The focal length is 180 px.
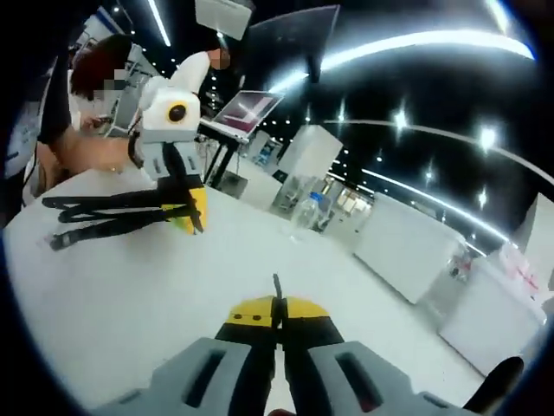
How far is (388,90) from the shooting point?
6.955ft

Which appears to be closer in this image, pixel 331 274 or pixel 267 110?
pixel 331 274

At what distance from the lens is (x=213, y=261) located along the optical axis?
0.226 meters

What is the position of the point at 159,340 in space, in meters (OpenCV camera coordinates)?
(-0.095, 0.099, 0.086)

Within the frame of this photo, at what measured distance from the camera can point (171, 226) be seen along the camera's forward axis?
23.6cm

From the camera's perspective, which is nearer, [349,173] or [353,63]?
[353,63]

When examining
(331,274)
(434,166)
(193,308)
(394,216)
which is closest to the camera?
(193,308)

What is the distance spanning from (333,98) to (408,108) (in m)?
1.655

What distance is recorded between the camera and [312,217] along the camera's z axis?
50.1cm

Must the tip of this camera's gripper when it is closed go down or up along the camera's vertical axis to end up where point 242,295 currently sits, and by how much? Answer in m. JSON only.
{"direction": "down", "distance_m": 0.047}

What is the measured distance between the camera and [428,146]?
8.526 feet

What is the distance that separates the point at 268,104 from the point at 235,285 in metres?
0.671

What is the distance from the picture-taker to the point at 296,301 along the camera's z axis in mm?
99

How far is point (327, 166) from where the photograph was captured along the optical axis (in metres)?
5.072

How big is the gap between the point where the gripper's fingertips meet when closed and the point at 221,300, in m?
0.100

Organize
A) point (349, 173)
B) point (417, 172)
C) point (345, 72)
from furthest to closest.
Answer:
point (349, 173) > point (417, 172) > point (345, 72)

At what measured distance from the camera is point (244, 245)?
32.1 cm

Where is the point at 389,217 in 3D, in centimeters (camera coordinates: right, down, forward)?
(38.4, 3.4, 59.6)

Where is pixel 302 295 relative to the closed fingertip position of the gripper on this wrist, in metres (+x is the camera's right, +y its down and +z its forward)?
(0.015, 0.079, 0.132)

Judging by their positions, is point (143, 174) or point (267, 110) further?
point (267, 110)

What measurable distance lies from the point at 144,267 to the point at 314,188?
415.3 cm

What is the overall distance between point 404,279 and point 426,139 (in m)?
3.369

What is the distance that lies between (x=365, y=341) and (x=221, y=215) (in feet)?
1.219

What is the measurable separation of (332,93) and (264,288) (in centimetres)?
393.9

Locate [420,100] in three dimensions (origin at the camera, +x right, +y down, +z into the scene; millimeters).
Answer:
(1990, -1589, 1798)

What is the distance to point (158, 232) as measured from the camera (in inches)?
8.02

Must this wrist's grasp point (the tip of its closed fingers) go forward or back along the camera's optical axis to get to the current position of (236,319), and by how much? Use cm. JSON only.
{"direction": "back", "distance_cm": 5.4}
